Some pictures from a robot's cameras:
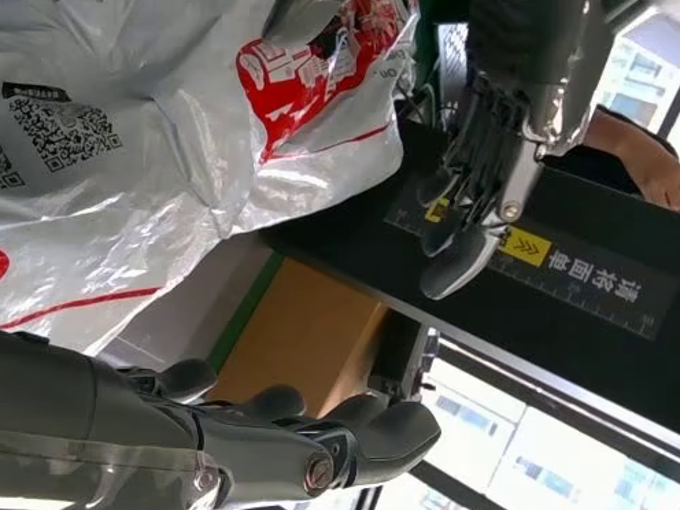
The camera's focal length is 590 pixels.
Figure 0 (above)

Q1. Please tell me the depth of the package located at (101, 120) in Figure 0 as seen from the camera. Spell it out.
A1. two hundred twenty-five millimetres

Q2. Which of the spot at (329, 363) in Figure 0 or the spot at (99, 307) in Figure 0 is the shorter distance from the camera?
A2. the spot at (99, 307) in Figure 0

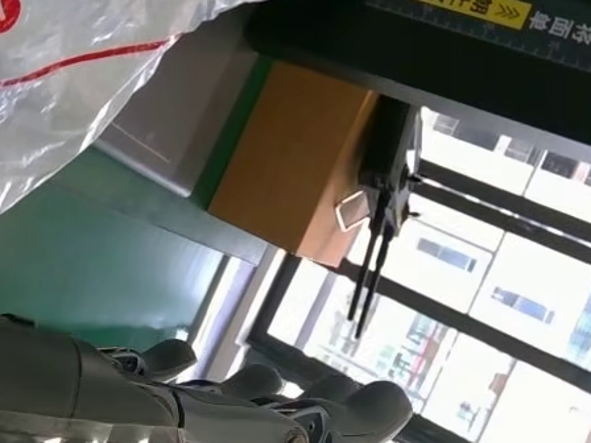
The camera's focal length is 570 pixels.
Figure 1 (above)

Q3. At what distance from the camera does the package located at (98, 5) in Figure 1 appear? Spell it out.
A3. two hundred forty-eight millimetres

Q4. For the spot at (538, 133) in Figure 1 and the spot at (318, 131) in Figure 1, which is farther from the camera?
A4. the spot at (318, 131) in Figure 1

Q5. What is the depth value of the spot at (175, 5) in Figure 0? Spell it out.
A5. two hundred forty-five millimetres

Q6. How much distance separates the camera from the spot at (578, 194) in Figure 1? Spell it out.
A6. two thousand eight hundred ninety-two millimetres

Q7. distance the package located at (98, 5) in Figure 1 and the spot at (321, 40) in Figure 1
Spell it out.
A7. two hundred sixty-nine millimetres

